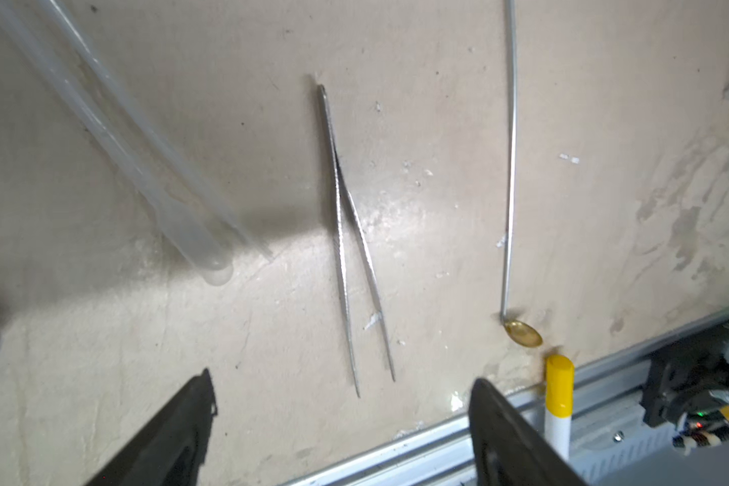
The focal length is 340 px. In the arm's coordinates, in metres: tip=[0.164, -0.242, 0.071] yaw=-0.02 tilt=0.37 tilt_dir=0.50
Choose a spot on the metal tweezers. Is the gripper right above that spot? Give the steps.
Metal tweezers: at (341, 191)
Where the gripper would land: (293, 291)
Offset right in the picture ≈ 0.021 m
Offset up in the picture ≈ 0.040 m
Picture right, in the arm's axes = (cos(yaw), sin(yaw)) = (cos(-0.02), sin(-0.02)) = (1.000, -0.020)
Picture up, in the arm's axes = (-sin(yaw), cos(yaw)) = (0.020, 1.000)
Move = offset right × picture right + offset up × picture up = 0.021 × (1.000, -0.020) + 0.040 × (0.020, 1.000) = (0.022, 0.040) m
Goal = tip + move = (0.164, -0.242) + (0.022, 0.040) = (0.186, -0.202) m
Distance to move = √(0.022² + 0.040²) = 0.046 m
Lined up (within 0.02 m)? 0.046 ≥ 0.02, so no
